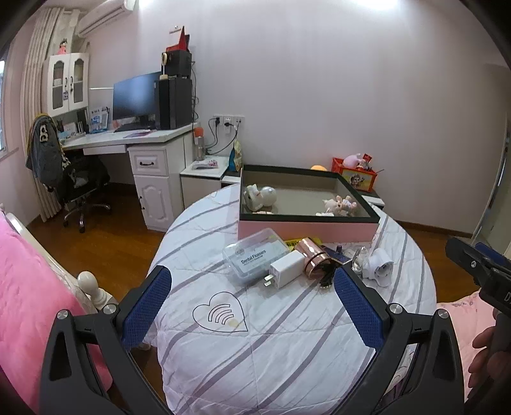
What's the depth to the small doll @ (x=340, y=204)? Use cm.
40.2
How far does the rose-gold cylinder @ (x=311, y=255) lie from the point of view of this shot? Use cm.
27.5
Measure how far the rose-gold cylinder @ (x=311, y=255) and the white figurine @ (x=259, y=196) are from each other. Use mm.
174
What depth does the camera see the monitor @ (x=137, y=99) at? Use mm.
1208
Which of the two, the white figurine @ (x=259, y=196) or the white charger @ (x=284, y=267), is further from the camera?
white figurine
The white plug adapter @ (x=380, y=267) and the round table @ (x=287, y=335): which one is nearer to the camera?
round table
